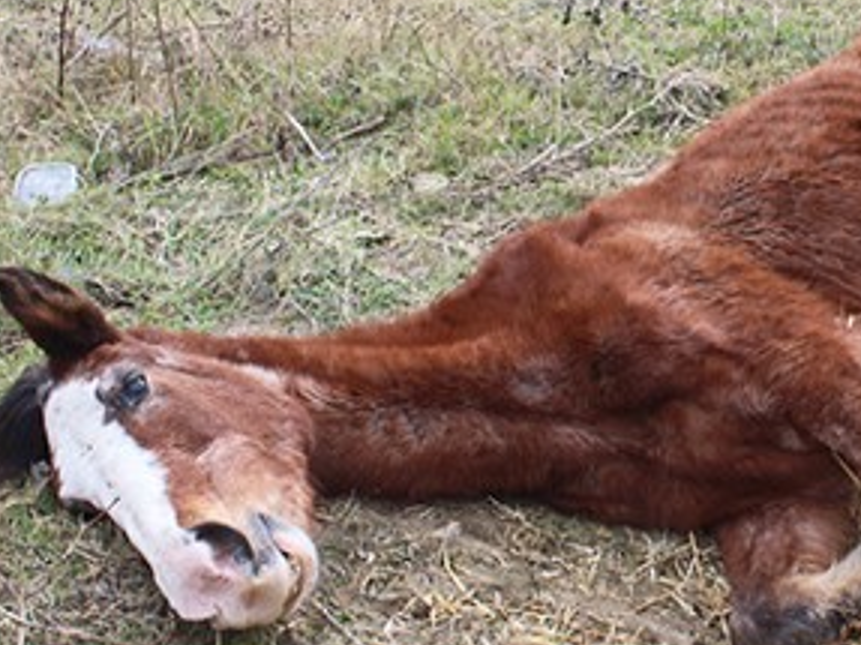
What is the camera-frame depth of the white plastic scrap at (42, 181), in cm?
736.3
